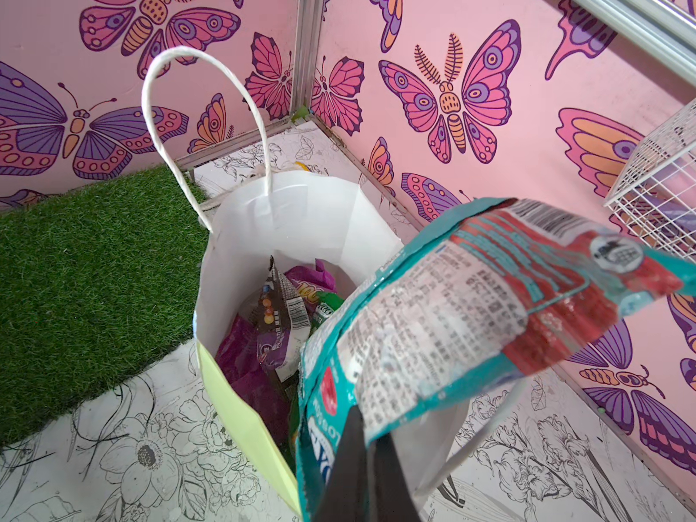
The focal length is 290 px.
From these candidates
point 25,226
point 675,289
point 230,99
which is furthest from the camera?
point 230,99

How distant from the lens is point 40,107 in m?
0.391

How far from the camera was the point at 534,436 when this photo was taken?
463 millimetres

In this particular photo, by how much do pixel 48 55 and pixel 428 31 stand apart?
1.600 feet

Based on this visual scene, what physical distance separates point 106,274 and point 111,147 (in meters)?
0.207

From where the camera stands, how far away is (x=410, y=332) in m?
0.081

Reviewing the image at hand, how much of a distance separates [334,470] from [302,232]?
0.252 m

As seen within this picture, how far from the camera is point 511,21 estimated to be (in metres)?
0.350

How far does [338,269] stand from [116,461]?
0.316 metres

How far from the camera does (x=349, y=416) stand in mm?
87

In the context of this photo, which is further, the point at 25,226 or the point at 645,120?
the point at 25,226

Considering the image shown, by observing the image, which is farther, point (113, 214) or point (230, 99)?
point (230, 99)

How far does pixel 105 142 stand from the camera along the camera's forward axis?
47.4 cm

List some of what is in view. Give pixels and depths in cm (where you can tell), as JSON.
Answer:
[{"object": "paper bag", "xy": [296, 217], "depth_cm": 28.3}, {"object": "teal packet", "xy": [472, 325]}, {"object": "purple pouch", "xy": [242, 362], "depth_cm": 28.9}, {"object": "green packet", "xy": [326, 308]}]

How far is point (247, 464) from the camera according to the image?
1.202 feet

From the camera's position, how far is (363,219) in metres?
0.270

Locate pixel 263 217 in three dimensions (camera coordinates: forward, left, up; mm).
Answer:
(260, 73, 36)

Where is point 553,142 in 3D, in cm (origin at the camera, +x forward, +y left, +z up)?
(38.2, -28.0, 15.2)
